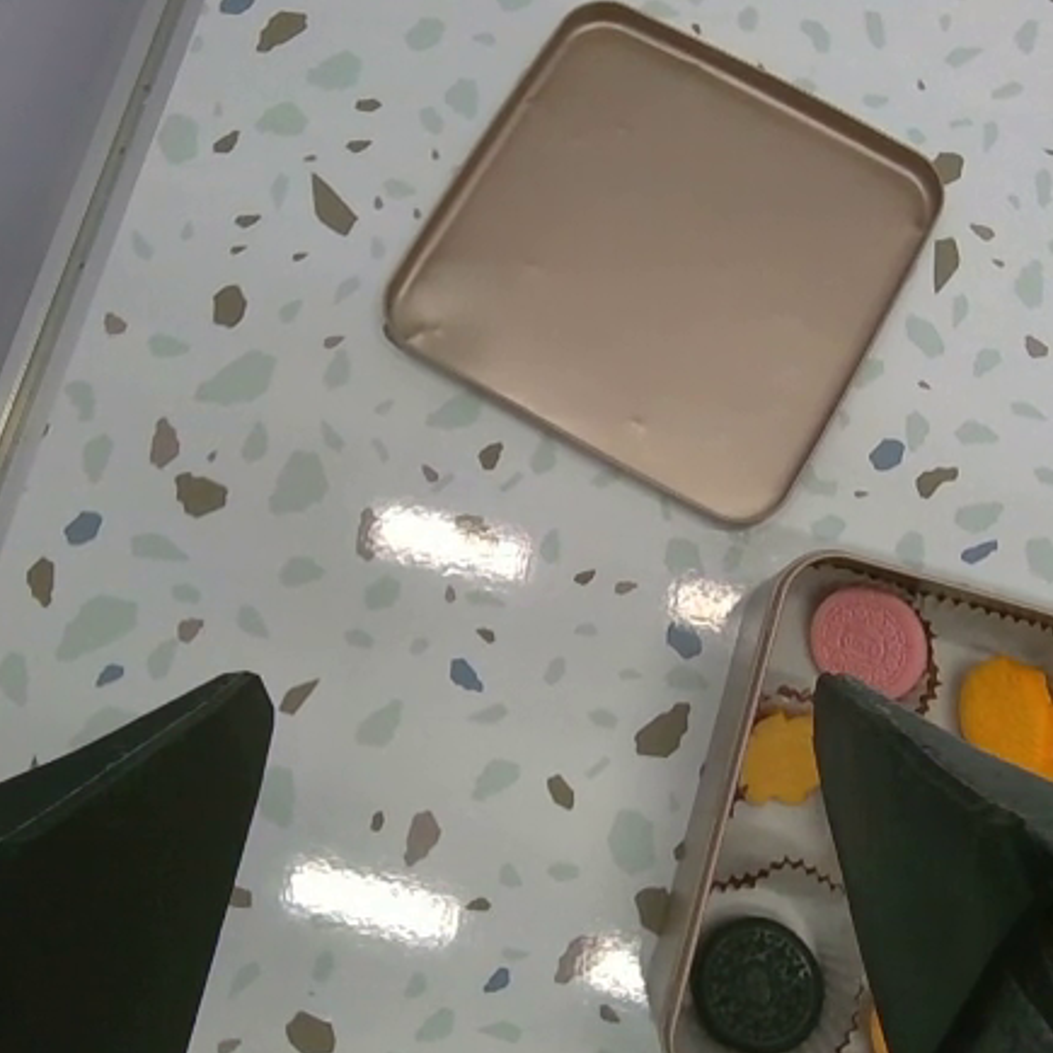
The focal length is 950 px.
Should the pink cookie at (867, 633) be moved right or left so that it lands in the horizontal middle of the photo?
left
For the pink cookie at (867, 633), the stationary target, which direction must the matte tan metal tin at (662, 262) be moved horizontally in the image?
right
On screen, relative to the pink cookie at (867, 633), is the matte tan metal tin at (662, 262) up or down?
up
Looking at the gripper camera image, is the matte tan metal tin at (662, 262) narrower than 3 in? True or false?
False.
